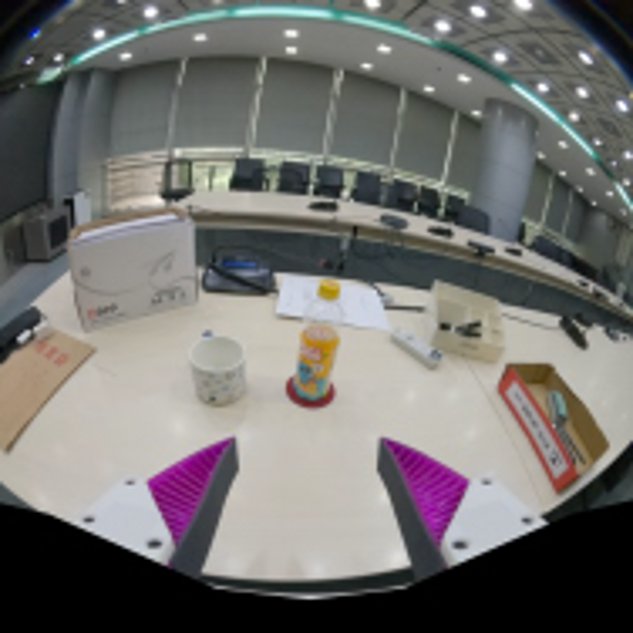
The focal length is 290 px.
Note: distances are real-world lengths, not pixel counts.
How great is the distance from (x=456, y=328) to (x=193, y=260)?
0.663 metres

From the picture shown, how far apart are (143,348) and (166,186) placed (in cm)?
477.5

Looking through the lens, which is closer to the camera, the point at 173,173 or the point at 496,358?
the point at 496,358

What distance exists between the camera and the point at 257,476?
363mm

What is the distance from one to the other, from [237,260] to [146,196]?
15.890ft

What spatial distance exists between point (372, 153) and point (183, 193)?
3.567m

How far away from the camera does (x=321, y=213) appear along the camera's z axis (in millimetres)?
1938

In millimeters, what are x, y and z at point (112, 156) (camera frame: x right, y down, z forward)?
(-3542, -2897, 3607)

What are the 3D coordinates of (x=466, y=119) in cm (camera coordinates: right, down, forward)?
(342.1, -454.9, 485.9)

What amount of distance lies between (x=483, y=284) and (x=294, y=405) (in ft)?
10.486

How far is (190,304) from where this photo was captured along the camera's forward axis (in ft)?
2.344

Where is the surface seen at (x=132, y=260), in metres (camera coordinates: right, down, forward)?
(-0.407, -0.130, 0.556)

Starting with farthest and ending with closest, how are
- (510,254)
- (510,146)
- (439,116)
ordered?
(439,116) → (510,146) → (510,254)

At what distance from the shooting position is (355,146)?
4.917 meters

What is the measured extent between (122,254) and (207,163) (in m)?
4.818

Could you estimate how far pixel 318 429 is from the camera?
0.453 m

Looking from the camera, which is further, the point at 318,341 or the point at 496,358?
the point at 496,358

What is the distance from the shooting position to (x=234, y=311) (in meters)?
0.723

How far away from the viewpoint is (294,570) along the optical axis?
9.80 inches

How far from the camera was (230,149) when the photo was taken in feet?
14.302

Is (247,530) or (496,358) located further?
(496,358)

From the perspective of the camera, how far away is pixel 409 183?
512.0cm

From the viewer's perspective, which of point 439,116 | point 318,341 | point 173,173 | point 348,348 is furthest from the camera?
point 439,116
